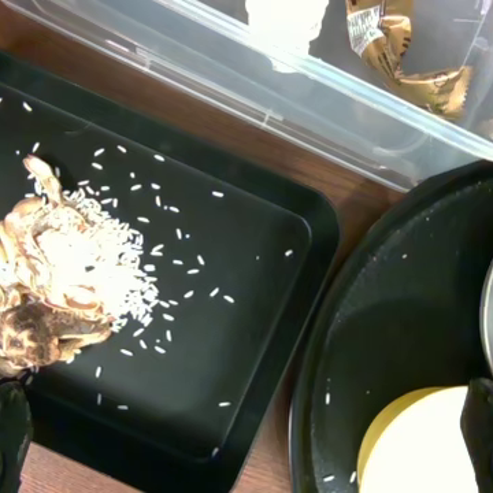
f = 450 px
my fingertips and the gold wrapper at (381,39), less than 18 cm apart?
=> No.
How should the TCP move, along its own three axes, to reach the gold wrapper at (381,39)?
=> 79 mm right / 68 mm up / 223 mm forward.
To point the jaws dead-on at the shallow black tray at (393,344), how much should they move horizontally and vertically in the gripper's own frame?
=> 93 mm right / 109 mm down.
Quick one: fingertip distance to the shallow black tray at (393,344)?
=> 213 mm.
